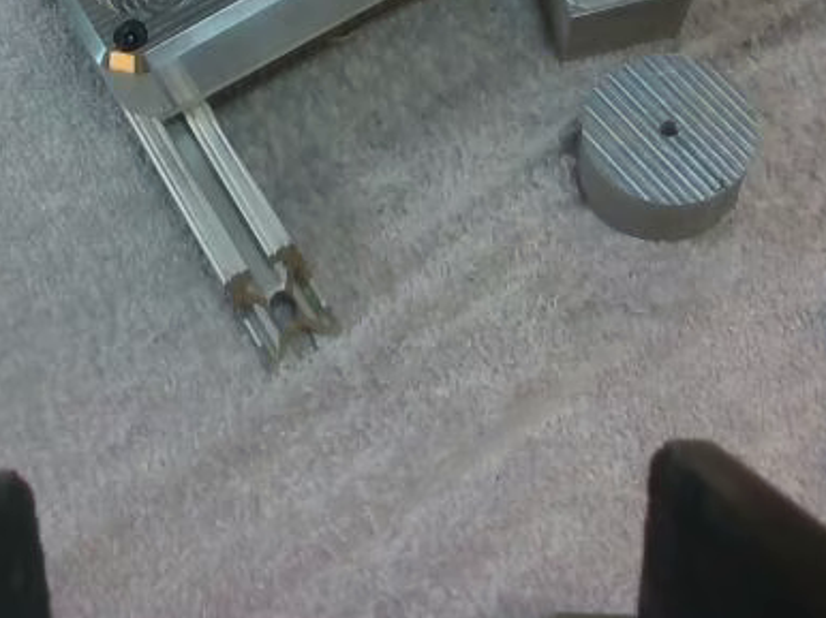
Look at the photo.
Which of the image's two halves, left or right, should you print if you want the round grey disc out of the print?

Left

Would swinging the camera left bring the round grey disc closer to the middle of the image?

No

